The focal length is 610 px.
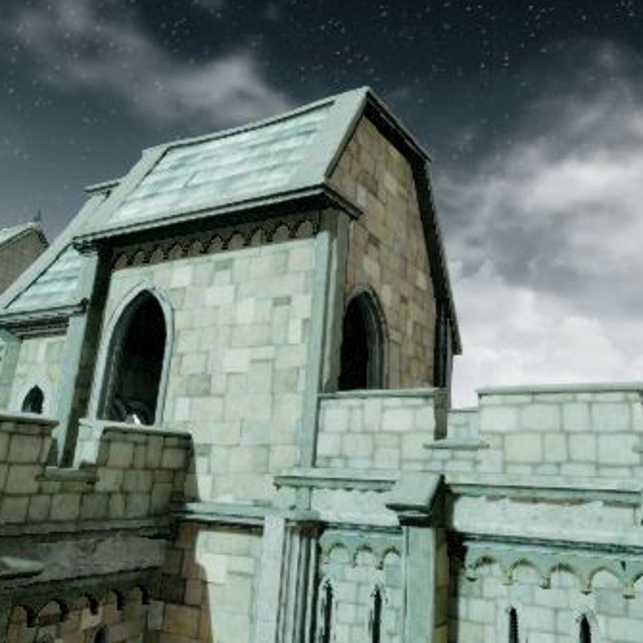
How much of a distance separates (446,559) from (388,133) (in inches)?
367

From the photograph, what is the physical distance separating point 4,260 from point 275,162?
126 ft

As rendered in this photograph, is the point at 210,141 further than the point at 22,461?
Yes

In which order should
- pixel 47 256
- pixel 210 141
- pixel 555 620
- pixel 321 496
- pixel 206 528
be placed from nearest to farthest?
1. pixel 555 620
2. pixel 321 496
3. pixel 206 528
4. pixel 210 141
5. pixel 47 256

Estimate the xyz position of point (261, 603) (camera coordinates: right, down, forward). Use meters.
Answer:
(-0.86, 4.41, 10.06)

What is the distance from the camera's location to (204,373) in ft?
40.7

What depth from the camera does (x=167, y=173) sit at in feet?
49.0

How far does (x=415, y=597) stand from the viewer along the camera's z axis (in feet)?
28.3

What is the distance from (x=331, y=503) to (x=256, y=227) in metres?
5.57

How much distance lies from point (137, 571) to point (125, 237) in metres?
6.85

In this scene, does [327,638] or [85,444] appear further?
[85,444]

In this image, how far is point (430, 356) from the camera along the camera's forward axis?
15.4 m

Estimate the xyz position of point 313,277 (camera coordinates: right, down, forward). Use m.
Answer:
(-0.08, -0.84, 11.37)

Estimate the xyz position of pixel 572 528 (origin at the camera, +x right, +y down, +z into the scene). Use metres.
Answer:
(3.38, 2.75, 7.94)

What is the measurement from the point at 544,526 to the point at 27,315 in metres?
12.5

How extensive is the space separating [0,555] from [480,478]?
652cm

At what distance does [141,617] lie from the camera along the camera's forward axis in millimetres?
11350

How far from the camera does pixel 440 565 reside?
8778 mm

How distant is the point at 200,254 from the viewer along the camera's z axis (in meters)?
13.3

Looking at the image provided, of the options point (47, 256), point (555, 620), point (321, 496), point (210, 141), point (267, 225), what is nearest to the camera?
point (555, 620)

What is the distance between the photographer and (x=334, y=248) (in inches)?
450

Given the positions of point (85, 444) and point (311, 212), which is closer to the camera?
point (85, 444)

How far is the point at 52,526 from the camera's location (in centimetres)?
971
